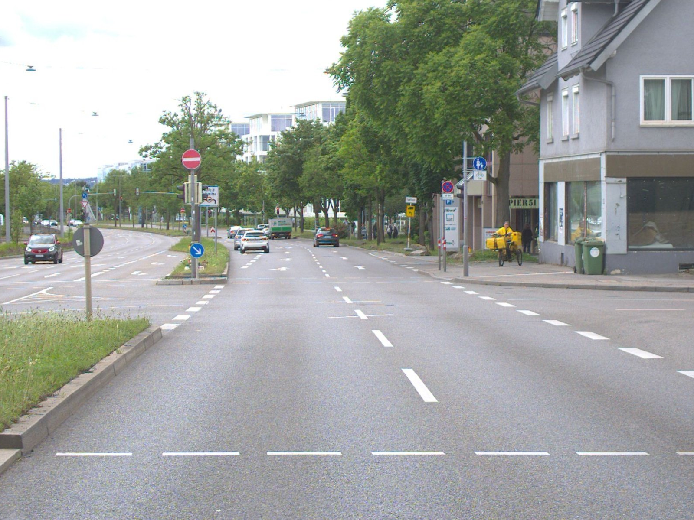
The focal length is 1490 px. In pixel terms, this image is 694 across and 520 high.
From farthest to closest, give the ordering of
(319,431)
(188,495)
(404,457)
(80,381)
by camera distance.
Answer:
1. (80,381)
2. (319,431)
3. (404,457)
4. (188,495)

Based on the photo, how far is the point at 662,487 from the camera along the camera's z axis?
29.5 ft

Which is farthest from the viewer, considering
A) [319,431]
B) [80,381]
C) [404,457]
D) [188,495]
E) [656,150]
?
[656,150]

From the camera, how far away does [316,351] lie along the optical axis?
723 inches

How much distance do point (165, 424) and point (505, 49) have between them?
4830 centimetres

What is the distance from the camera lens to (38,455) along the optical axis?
32.6 feet

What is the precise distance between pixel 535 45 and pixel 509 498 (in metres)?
52.7

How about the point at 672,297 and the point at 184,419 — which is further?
the point at 672,297

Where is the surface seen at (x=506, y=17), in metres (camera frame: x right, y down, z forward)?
(6.37, -9.65, 59.57)

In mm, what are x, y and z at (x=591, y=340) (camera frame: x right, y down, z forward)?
(3384, 1106, 20647)

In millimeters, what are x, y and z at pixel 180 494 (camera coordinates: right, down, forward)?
(-962, 1348, 8577)

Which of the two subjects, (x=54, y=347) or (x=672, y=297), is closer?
(x=54, y=347)

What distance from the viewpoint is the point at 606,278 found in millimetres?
40899

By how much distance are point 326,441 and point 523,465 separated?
173cm

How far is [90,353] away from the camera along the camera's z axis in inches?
579

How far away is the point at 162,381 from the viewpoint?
14456 millimetres

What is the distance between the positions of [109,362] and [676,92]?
32027 millimetres

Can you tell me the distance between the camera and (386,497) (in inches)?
335

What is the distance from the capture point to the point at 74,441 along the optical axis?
1068 cm

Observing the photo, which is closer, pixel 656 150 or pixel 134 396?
pixel 134 396

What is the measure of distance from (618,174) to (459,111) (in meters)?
15.2

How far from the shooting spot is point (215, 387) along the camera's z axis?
559 inches

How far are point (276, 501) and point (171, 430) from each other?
9.85ft
